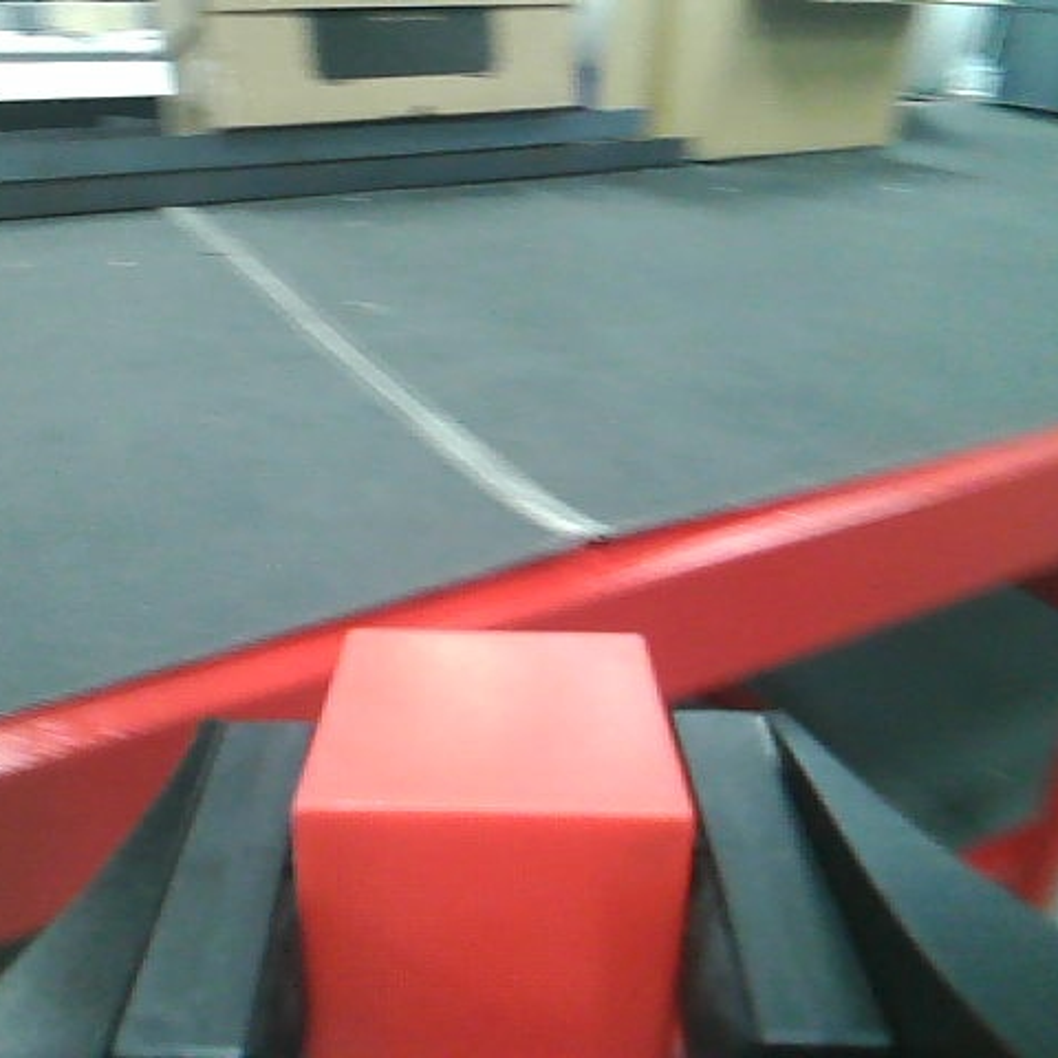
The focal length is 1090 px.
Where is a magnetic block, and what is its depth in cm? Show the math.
Pixel: (490, 827)
Endpoints: (294, 844), (693, 844)
Size in pixels = 693 - 294 = 399 px
Actual size ≈ 3.3 cm
Depth = focal length × actual size / size in pixels = 1090 × 3.3 / 399 = 9.0 cm
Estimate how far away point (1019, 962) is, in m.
0.07
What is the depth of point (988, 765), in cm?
164.5
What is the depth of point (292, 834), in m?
0.09
